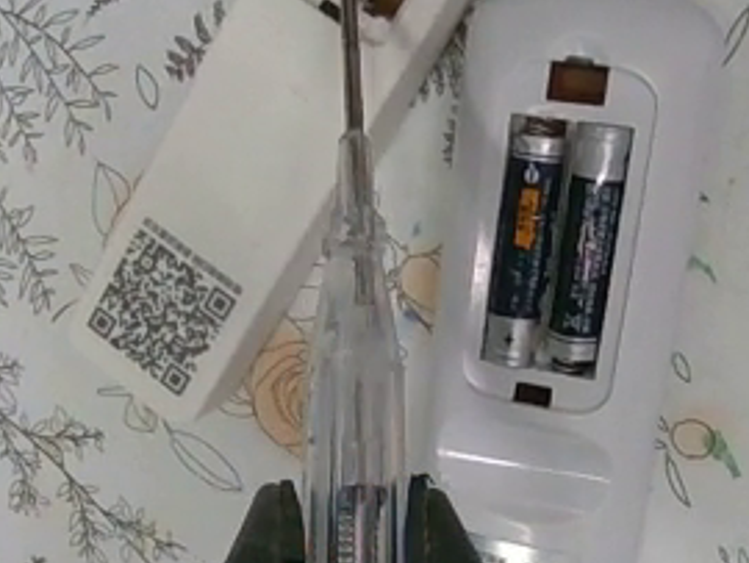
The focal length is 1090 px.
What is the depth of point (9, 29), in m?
0.240
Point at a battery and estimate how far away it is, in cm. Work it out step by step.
Location: (600, 145)
Endpoints: (573, 374), (602, 123)
Size in the image = sqrt((602 - 573)^2 + (374 - 123)^2) = 253 px
Real size ≈ 4.5 cm
Distance = focal length * real size / size in the image = 1090 * 4.5 / 253 = 19.4 cm
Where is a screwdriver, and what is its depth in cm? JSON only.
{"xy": [359, 381], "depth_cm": 13.7}
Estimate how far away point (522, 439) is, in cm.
20.3
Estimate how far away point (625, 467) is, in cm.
20.2
